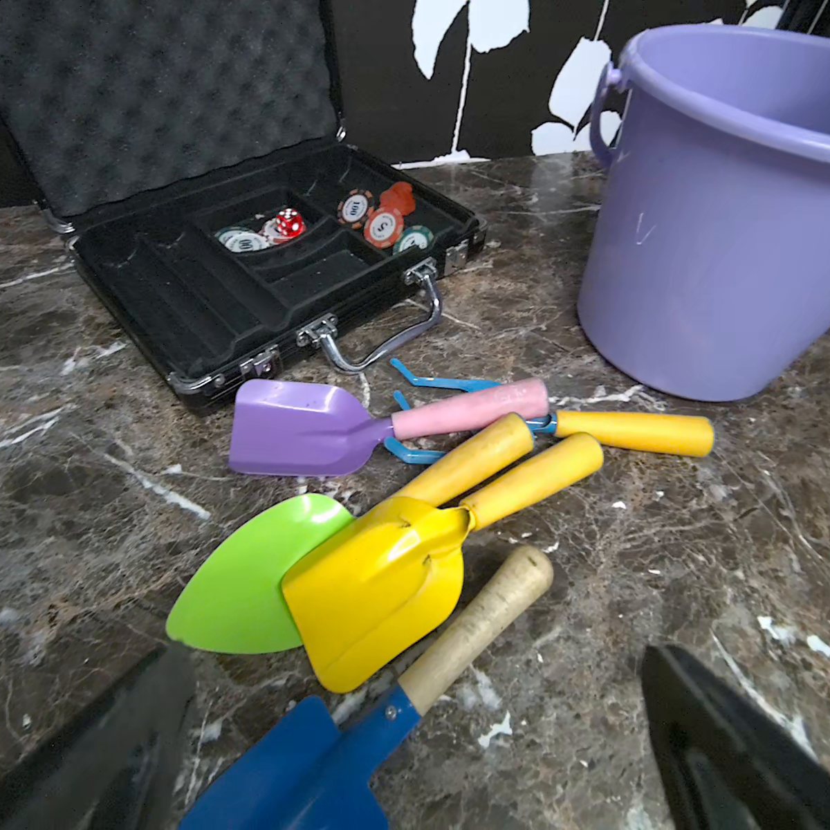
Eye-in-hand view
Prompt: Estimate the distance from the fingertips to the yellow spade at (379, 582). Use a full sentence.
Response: The distance from the fingertips to the yellow spade at (379, 582) is 13.8 cm.

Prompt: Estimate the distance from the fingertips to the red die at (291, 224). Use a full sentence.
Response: The distance from the fingertips to the red die at (291, 224) is 39.7 cm.

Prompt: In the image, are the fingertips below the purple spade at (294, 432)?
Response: Yes.

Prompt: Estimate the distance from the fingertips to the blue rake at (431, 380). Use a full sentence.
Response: The distance from the fingertips to the blue rake at (431, 380) is 25.2 cm.

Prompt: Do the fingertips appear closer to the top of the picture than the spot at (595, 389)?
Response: No.

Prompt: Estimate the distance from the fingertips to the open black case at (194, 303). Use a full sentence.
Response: The distance from the fingertips to the open black case at (194, 303) is 33.8 cm.

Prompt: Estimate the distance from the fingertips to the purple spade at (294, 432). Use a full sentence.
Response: The distance from the fingertips to the purple spade at (294, 432) is 21.6 cm.

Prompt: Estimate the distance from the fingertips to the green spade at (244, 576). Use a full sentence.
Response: The distance from the fingertips to the green spade at (244, 576) is 16.7 cm.

